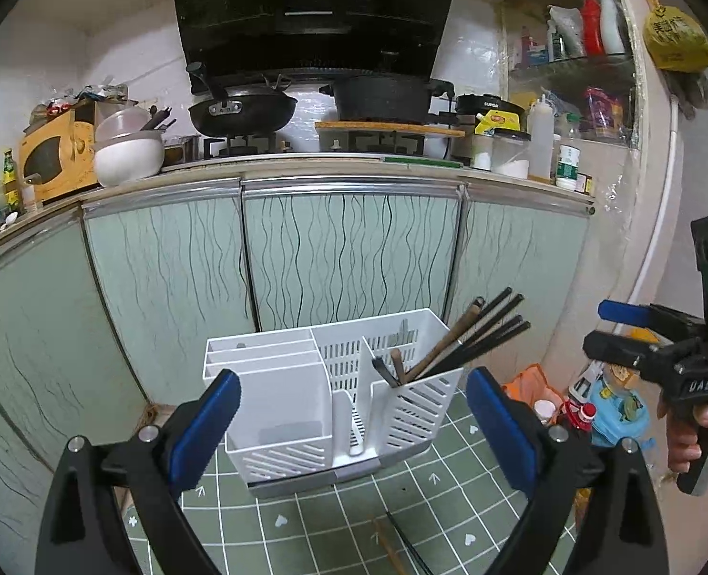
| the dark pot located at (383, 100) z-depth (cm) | 66 |
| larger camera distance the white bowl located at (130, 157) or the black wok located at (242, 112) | black wok |
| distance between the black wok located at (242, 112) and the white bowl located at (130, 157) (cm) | 30 |
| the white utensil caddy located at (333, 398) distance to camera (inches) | 9 |
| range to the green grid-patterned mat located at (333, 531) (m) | 0.24 |
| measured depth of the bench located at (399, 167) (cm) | 53 |
